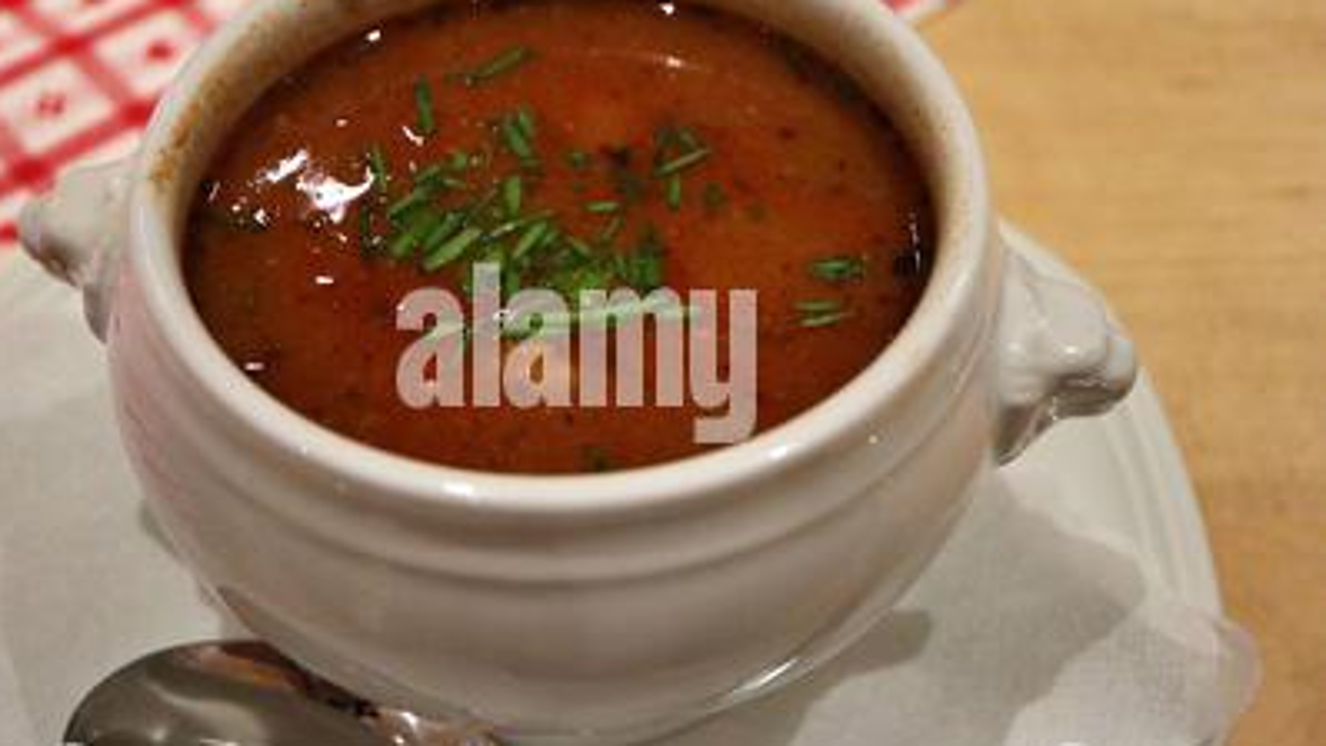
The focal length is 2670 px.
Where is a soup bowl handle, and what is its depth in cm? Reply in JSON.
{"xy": [1054, 358], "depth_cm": 36.6}
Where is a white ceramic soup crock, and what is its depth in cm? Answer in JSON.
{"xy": [611, 541], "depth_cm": 33.0}
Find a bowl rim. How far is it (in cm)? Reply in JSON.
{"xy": [574, 487], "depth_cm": 32.7}
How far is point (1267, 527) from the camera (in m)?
0.447
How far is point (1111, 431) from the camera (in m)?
0.438
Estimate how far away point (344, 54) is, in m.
0.399
